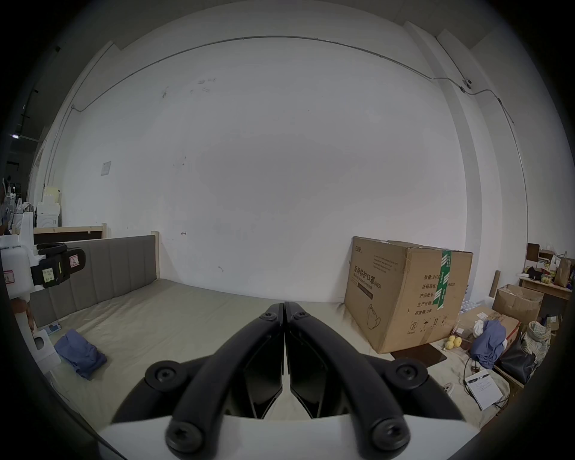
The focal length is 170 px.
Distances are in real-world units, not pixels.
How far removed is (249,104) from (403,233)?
1.610m

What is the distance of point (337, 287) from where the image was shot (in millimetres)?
1169

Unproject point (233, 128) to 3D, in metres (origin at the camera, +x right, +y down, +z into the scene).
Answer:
(-0.421, -0.790, 1.127)

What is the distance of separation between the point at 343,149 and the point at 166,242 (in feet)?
5.094

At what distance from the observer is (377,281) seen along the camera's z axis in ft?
2.440

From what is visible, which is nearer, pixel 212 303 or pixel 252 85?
pixel 212 303

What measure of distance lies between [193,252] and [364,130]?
5.352 ft

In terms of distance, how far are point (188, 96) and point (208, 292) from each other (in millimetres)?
1768

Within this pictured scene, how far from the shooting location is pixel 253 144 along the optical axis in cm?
113.2

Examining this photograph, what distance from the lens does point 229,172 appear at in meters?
1.140

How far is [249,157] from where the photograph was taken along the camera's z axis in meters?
1.136

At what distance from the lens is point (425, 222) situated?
1142 mm

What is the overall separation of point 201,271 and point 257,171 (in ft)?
2.776

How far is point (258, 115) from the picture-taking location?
1123 mm

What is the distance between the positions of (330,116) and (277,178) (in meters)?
0.669

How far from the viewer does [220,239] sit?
1154mm

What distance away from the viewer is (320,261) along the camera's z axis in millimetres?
1163

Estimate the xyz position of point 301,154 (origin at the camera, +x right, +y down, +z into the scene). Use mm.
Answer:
(100, -538, 1135)

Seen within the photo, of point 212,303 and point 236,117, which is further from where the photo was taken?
point 236,117

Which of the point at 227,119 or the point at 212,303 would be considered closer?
the point at 212,303

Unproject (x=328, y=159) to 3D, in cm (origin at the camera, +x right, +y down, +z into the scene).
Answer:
(29.2, -50.8, 113.4)
